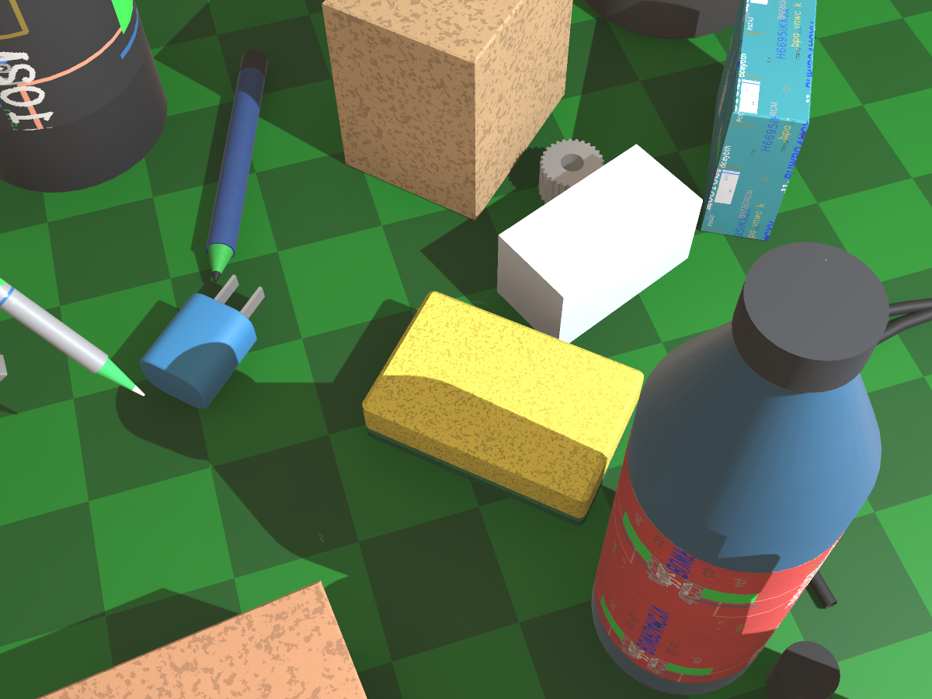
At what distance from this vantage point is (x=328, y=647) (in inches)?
12.78

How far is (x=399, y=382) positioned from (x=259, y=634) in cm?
12.2

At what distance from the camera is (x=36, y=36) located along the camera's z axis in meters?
0.432

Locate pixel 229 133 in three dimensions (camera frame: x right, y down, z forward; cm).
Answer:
(-10.6, -9.7, 50.6)

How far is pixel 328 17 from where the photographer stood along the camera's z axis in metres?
0.435

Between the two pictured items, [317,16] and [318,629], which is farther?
[317,16]

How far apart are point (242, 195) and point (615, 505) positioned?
24.1cm

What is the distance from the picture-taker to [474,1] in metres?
0.429

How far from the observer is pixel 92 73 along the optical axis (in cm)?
46.0

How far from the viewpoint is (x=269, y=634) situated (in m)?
0.327

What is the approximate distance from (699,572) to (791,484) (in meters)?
0.046

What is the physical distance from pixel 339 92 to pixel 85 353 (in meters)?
0.168

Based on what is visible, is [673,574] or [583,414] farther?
[583,414]

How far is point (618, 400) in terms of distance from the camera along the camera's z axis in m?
0.416

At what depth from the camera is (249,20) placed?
0.559m

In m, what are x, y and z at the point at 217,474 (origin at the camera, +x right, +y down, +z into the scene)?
(-0.094, 0.047, 0.429)

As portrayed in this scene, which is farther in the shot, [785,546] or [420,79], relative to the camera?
[420,79]
